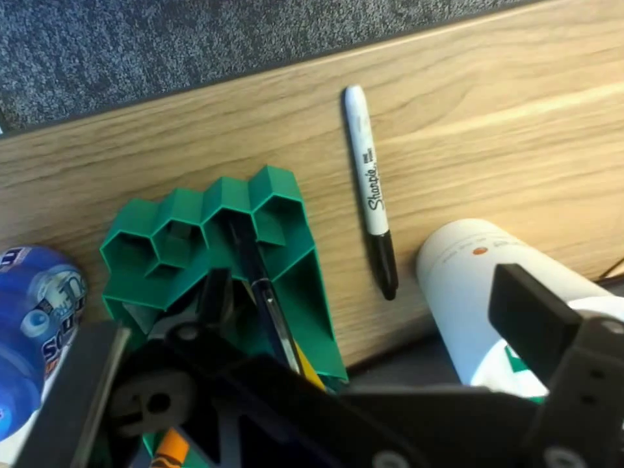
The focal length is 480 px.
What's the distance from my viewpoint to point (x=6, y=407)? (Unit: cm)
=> 18.4 cm, roughly.
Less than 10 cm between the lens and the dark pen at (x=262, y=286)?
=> no
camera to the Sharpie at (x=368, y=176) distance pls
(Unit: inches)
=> Roughly 10.2 in from the viewpoint.
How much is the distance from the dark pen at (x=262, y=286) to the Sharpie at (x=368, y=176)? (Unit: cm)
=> About 9.0 cm, straight-line.
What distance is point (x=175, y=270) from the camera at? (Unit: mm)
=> About 242 mm.
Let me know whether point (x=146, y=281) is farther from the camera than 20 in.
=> no
